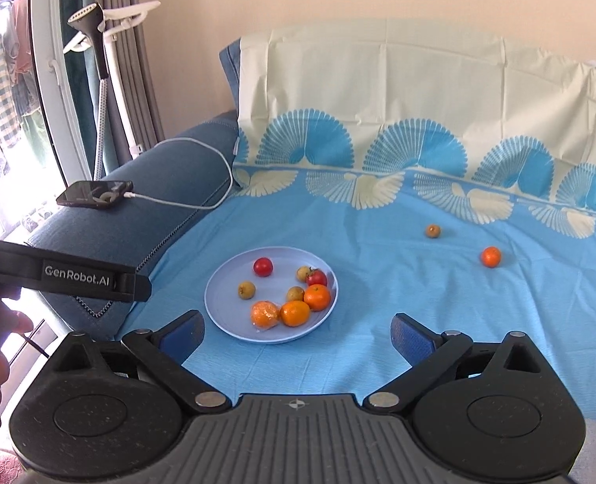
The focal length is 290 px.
The spot at pixel (384, 108) and the spot at pixel (176, 10): which is further from the camera?
Answer:
the spot at pixel (176, 10)
the camera and the spot at pixel (131, 200) less than 1 meter apart? Answer yes or no.
Answer:
yes
The spot at pixel (218, 164) and the spot at pixel (528, 265): which is further from the camera?
Answer:
the spot at pixel (218, 164)
Is the spot at pixel (111, 251) or is the spot at pixel (183, 128) the farther one from the camera?
Answer:
the spot at pixel (183, 128)
Determine the distance from the spot at pixel (384, 108) to the spot at pixel (183, 128). A rough figure will do.
Answer:
approx. 0.79 meters
